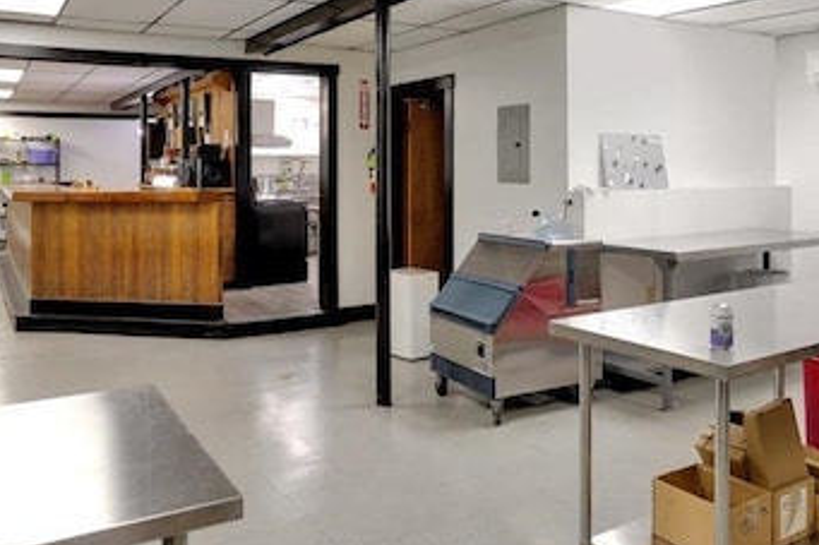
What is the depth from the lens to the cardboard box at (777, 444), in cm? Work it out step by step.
Edge pixels: (761, 405), (783, 487)
Actual size across the view ~ 30.5 cm
Size in the image = sqrt((783 - 761)**2 + (487 - 405)**2) = 85 px
Focal length ~ 800 px
Depth = focal length * actual size / size in the image = 800 * 30.5 / 85 = 287.1 cm
